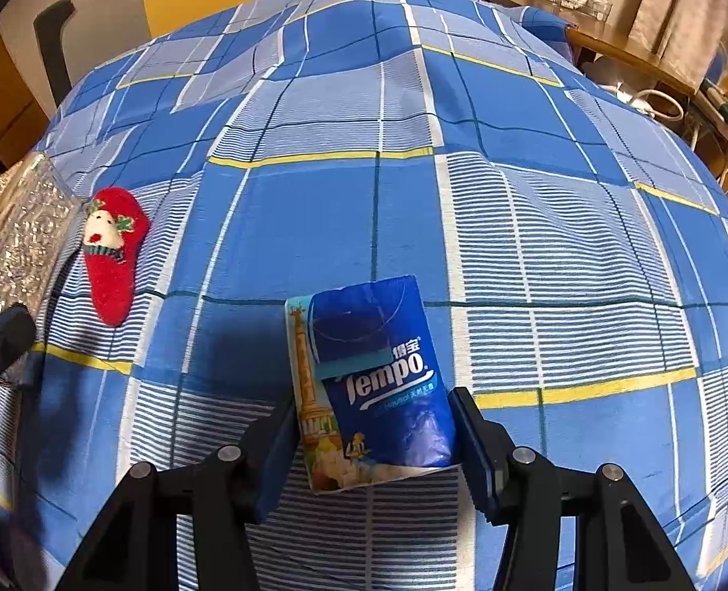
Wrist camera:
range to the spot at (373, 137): 21.2 cm
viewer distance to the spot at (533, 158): 19.4 cm
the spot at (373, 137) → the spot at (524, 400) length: 19.6 cm
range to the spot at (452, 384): 13.3 cm
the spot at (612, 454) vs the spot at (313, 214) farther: the spot at (313, 214)
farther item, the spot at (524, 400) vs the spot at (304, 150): the spot at (304, 150)
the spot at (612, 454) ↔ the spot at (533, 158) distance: 20.0 cm
